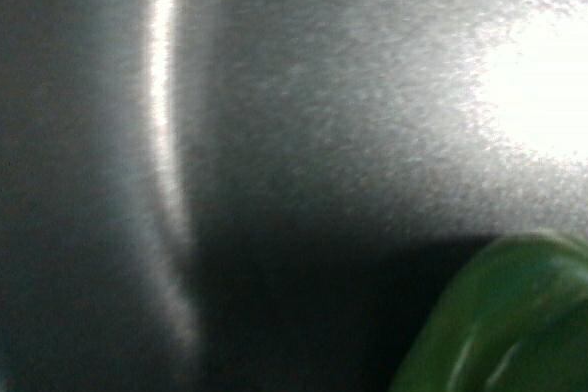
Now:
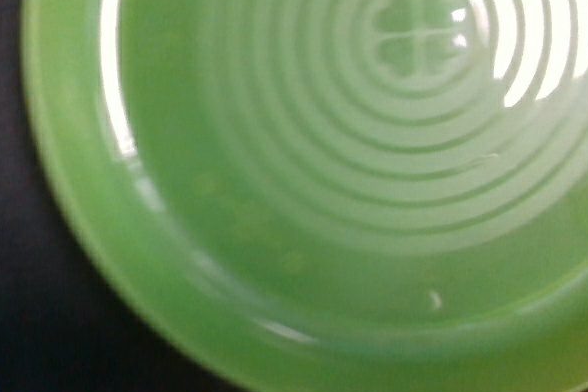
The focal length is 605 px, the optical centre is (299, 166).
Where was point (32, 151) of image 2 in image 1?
out of view
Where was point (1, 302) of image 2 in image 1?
out of view
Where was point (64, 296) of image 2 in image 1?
out of view
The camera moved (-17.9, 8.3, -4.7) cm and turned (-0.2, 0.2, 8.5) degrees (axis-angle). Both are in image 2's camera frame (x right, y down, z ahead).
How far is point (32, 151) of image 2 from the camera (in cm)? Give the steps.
Same point in image 1: out of view, so can't triangulate
Depth by eye ≈ 16.2 cm
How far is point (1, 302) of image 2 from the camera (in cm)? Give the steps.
Same point in image 1: out of view, so can't triangulate
Depth by eye ≈ 16.2 cm
